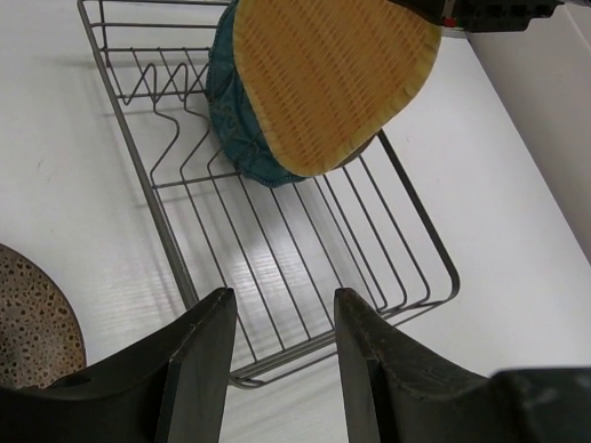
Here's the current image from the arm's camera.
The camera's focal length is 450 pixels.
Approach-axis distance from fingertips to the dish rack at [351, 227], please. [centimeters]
approximately 27.4 cm
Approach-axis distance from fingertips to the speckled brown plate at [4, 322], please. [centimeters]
approximately 9.0 cm
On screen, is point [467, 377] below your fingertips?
yes
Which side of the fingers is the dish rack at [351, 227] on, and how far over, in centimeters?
right 6.8 cm
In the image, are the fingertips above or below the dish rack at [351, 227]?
below
